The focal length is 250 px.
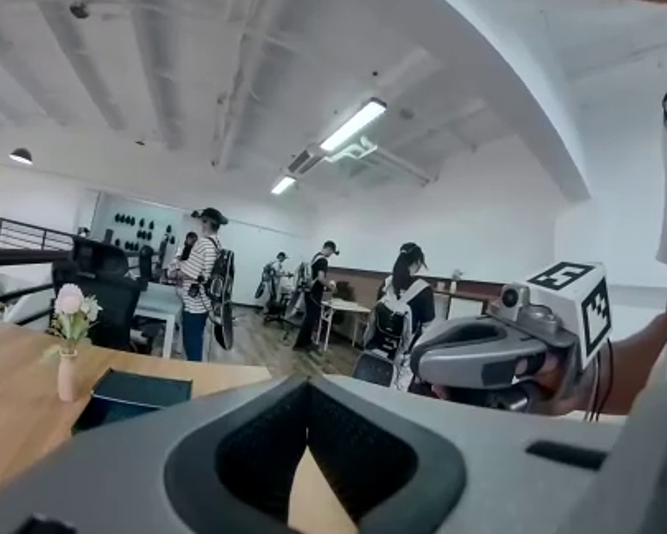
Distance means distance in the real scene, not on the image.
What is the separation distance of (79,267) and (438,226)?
358.1cm

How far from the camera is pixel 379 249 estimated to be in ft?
13.916

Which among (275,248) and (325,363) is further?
(275,248)

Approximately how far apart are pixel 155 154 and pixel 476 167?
6.229 meters

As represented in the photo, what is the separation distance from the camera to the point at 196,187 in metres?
5.004

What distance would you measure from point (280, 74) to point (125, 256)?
9.286 ft

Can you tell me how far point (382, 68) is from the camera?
217.5 centimetres

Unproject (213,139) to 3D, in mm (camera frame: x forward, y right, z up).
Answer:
(4208, -2332, 2550)

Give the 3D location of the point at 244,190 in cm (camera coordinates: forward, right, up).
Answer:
(537.5, -204.6, 179.5)

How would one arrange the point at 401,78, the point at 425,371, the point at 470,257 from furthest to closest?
the point at 470,257 → the point at 401,78 → the point at 425,371

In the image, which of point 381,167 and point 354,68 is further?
point 381,167

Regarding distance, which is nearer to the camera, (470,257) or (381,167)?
(470,257)

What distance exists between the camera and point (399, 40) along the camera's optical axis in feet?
5.885

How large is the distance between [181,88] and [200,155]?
2254 millimetres

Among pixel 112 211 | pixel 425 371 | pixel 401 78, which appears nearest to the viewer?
pixel 425 371

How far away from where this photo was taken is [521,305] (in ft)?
0.686

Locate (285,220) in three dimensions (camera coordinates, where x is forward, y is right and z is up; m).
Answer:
(5.775, -1.128, 1.126)

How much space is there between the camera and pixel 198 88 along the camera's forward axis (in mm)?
2883

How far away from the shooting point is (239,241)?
5389mm

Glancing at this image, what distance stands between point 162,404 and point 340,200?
17.984 ft

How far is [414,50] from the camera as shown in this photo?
1.860 m

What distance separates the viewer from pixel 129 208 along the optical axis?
4.474 m

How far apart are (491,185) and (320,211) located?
4241mm
